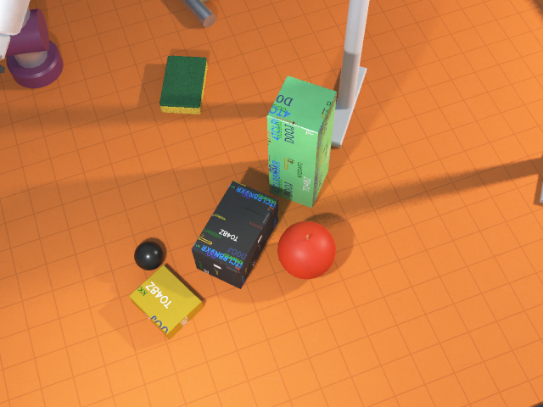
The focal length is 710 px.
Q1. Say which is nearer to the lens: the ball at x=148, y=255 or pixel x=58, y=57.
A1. the ball at x=148, y=255

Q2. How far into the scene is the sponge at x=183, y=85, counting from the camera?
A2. approximately 45.4 inches

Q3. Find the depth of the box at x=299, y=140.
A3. approximately 36.2 inches

